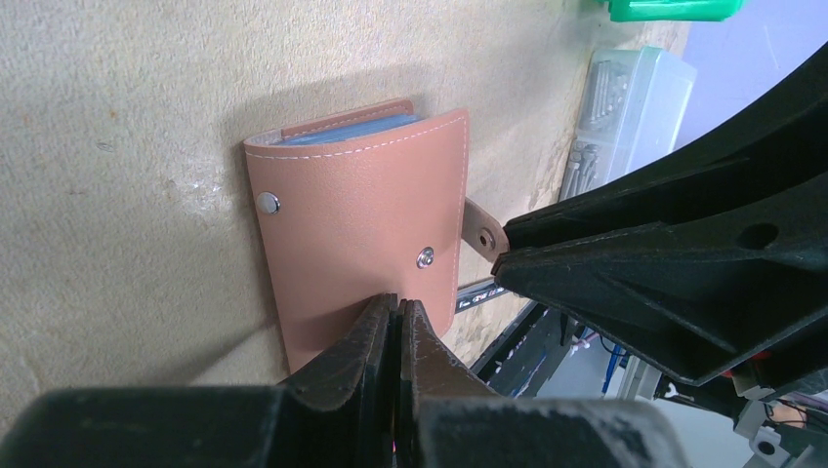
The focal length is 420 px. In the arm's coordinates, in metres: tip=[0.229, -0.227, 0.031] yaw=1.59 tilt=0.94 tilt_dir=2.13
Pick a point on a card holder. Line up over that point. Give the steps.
Card holder: at (360, 224)
Going straight down, the gripper lands at: (344, 278)
Error right in the image ≈ -0.013 m, after correcting for the viewing angle (in raw pixels, the point is right of the landing spot)
Error up in the image ≈ 0.034 m
Image right, in the arm's axes = (cos(yaw), sin(yaw)) = (cos(1.59), sin(1.59)) = (-0.019, 1.000)
Image up, in the arm's axes = (-sin(yaw), cos(yaw)) = (-1.000, -0.019)
Move = error right · image right + error up · image up = -0.013 · (-0.019, 1.000) + 0.034 · (-1.000, -0.019) = (-0.034, -0.014) m
Target = tip + move = (0.229, -0.227) + (-0.034, -0.014) = (0.195, -0.241) m
Length of the move = √((-0.034)² + (-0.014)²) = 0.037 m
Lined up already (within 0.02 m)? 0.037 ≥ 0.02, so no
